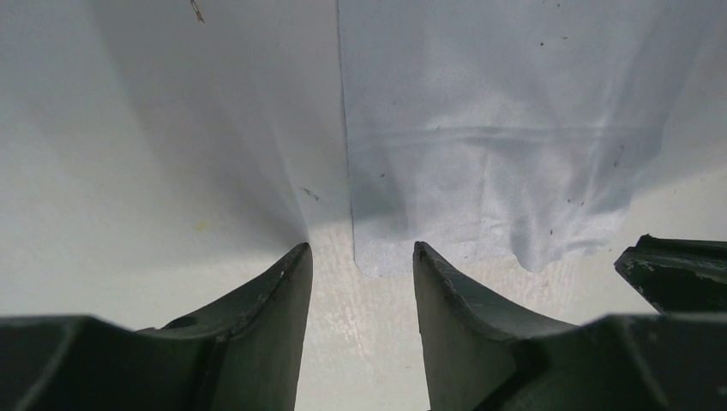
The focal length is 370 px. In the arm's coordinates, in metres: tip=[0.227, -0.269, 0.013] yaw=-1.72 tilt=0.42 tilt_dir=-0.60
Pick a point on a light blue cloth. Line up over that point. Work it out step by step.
Light blue cloth: at (479, 128)
Where the gripper would land: (358, 242)
Error right in the picture ≈ 0.047 m
Error up in the picture ≈ 0.046 m
Picture right, in the arm's axes = (cos(yaw), sin(yaw)) = (cos(-1.72), sin(-1.72)) = (-0.149, -0.989)
Picture up, in the arm's axes = (-sin(yaw), cos(yaw)) = (0.989, -0.149)
Move = error right * picture right + error up * picture up = 0.047 * (-0.149, -0.989) + 0.046 * (0.989, -0.149) = (0.038, -0.053) m
Target = tip + move = (0.227, -0.269) + (0.038, -0.053) = (0.265, -0.322) m
Length of the move = sqrt(0.038^2 + (-0.053)^2) = 0.065 m
Lined up before moving (within 0.02 m)? 0.065 >= 0.02, so no
